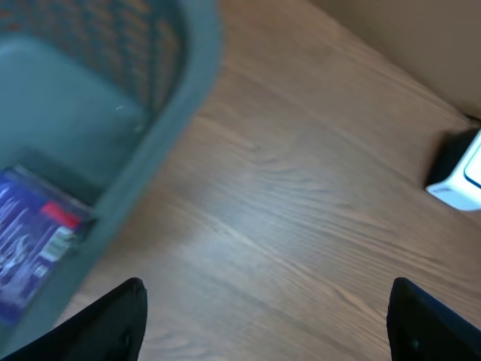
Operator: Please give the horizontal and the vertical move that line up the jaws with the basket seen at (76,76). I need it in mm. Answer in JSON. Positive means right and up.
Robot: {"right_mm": -231, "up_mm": 13}
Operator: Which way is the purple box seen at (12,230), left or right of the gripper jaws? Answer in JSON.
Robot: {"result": "left"}
